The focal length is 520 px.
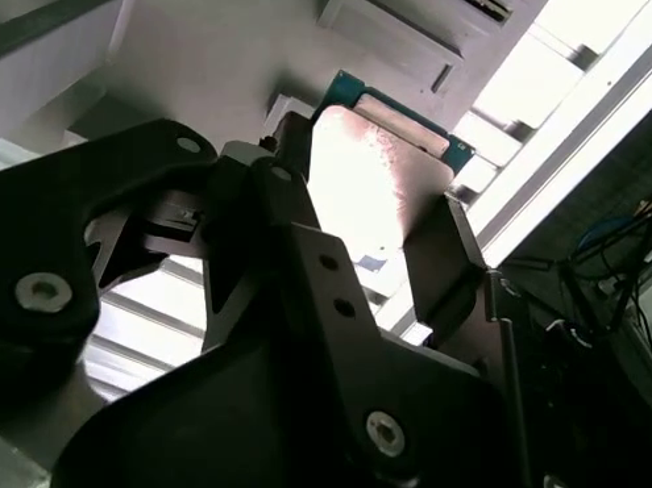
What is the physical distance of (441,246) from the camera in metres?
0.144

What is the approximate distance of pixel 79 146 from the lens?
9.4 cm

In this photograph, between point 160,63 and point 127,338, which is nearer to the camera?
point 160,63

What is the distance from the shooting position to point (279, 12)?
0.658 feet

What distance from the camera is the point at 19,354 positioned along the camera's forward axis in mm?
62

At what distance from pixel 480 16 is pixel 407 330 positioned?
0.187 meters

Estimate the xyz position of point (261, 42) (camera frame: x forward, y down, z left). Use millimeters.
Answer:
(208, -82, 26)

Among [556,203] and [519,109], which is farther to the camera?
[556,203]

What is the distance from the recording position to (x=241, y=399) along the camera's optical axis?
0.071 m

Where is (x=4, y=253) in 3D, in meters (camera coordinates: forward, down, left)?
(0.070, 0.001, 0.043)

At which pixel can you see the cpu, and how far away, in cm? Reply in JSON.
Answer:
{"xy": [374, 163], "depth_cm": 14.5}

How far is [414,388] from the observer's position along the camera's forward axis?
8.3 centimetres

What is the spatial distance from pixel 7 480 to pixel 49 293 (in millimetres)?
22

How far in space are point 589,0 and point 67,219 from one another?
20.9cm

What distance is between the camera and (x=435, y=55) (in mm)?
196

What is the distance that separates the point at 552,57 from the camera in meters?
0.213

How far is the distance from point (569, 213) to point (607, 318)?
0.284 metres

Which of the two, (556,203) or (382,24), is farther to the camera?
(556,203)
